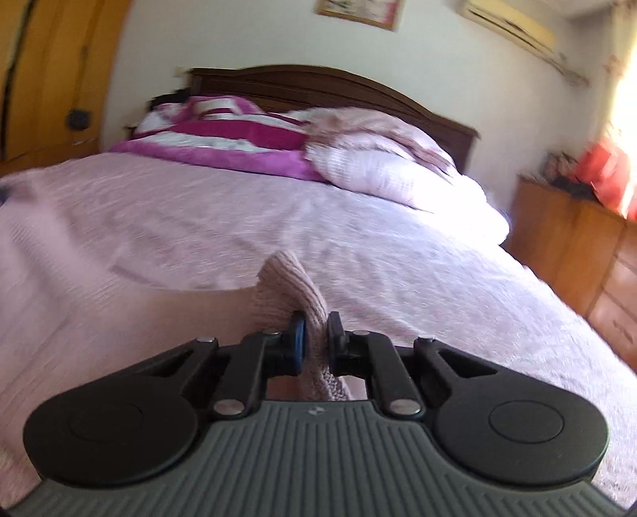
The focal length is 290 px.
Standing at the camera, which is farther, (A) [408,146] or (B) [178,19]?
(B) [178,19]

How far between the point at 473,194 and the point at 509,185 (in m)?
1.15

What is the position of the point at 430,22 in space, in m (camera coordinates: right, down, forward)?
(0.819, -1.651, 1.574)

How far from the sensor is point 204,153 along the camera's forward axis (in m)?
1.10

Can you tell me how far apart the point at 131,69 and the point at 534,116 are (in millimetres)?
3351

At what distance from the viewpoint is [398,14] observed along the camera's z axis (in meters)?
1.58

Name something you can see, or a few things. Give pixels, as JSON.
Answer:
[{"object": "sweater", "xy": [120, 318]}]

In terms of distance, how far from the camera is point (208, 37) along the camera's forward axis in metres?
1.73

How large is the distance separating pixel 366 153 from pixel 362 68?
1090mm

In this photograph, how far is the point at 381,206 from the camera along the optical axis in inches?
40.22

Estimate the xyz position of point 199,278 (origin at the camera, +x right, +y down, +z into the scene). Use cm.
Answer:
(-13.6, 3.4, 32.4)

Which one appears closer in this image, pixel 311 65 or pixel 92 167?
pixel 92 167

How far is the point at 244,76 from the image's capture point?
5.882ft

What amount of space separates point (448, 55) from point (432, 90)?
32.2 cm

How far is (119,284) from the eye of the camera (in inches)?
10.33

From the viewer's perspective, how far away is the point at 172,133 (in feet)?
4.76

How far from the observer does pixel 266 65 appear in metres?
1.76

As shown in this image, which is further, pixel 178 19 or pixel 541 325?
pixel 178 19
